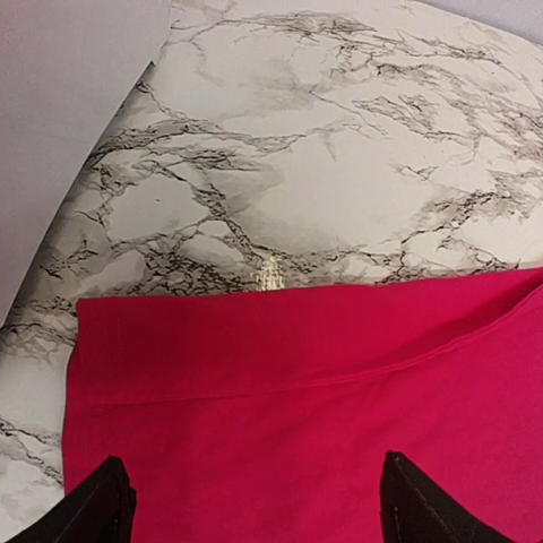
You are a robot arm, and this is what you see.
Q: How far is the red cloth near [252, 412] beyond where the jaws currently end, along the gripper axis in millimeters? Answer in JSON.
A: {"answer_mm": 79}
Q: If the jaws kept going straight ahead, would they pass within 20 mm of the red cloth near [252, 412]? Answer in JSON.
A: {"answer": false}
